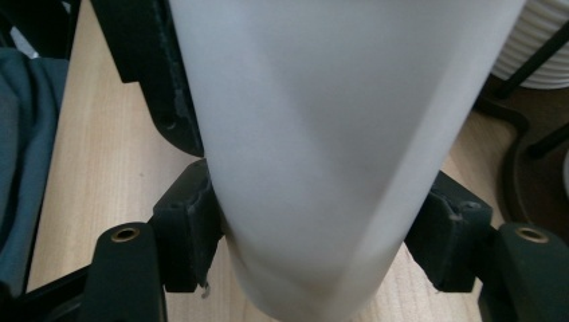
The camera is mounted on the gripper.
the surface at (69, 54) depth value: 30.6 centimetres
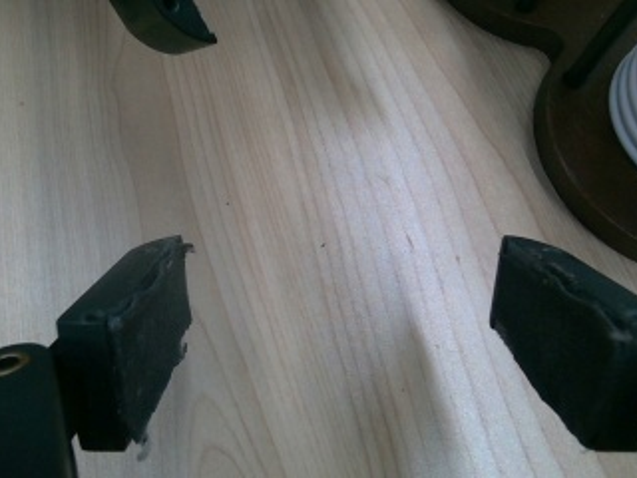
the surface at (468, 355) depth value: 14.1 centimetres
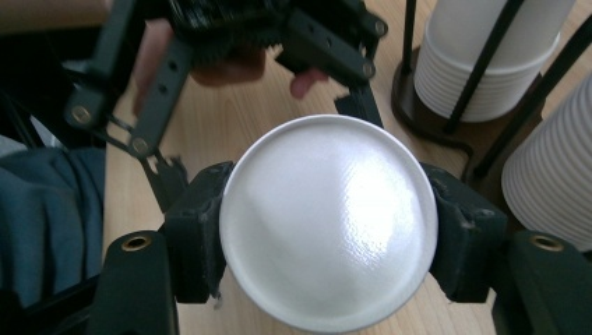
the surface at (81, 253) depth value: 22.5 centimetres
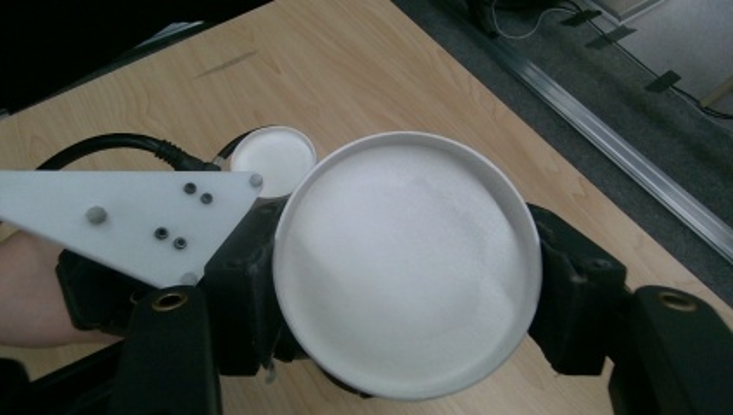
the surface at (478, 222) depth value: 8.6 centimetres
